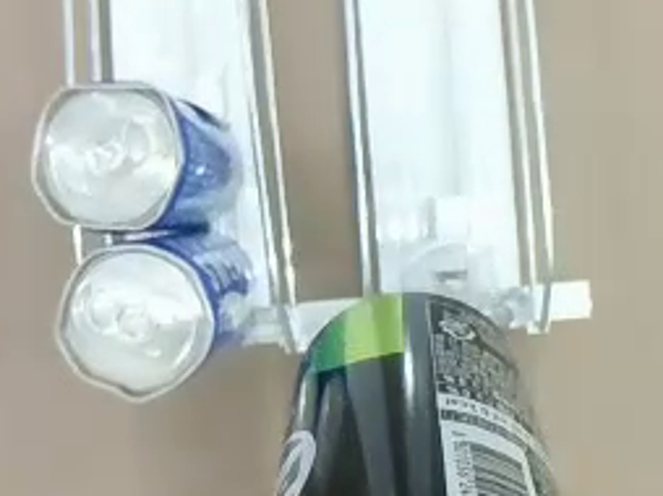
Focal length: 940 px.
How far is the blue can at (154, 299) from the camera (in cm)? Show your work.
True size ≈ 5.0 cm
Endpoints: (154, 238), (154, 395)
Size in pixels = 395 - 238 = 157 px
Depth = focal length · true size / size in pixels = 940 · 5.0 / 157 = 29.9 cm
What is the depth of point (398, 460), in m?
0.14
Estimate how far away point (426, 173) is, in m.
0.42
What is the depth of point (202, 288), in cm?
29.5
